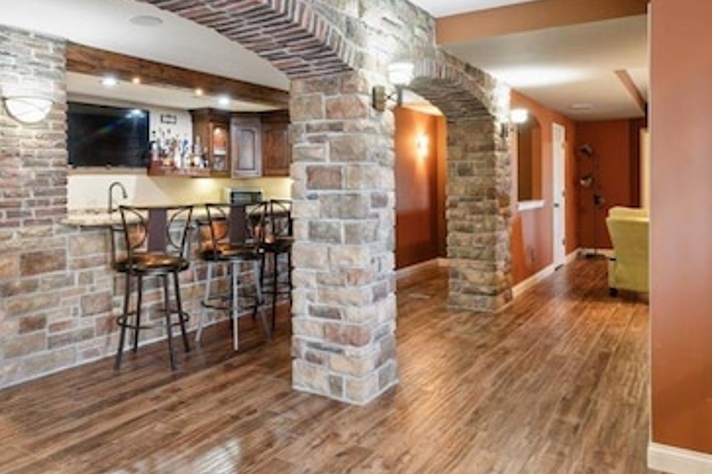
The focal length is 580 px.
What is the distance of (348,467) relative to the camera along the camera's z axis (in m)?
2.78

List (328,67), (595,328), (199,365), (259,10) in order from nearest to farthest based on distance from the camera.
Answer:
(259,10) < (328,67) < (199,365) < (595,328)

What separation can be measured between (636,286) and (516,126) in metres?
2.16

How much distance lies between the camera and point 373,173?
344 cm

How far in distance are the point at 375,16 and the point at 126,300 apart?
266 centimetres

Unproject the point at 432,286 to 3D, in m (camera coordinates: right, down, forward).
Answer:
(0.87, 0.56, 7.14)

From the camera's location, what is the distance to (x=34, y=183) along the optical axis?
3654 mm

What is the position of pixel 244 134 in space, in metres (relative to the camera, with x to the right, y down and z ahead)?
(-1.65, -1.51, 8.15)

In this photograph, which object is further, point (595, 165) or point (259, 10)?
point (595, 165)

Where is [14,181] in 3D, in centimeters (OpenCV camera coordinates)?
(-225, -37, 353)

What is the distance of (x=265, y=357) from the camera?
429cm

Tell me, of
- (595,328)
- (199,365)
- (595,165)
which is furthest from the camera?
(595,165)

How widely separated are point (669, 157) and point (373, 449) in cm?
192

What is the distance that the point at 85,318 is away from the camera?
406 cm

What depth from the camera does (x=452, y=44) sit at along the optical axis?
4.32 m

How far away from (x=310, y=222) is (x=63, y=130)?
192cm

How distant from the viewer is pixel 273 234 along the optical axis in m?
5.31

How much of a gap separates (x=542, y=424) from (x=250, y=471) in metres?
1.62

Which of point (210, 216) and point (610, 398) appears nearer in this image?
point (610, 398)

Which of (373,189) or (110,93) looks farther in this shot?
(110,93)

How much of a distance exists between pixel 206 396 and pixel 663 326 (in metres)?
2.44

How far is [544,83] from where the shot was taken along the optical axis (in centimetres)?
616

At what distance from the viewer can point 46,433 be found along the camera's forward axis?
9.72 feet
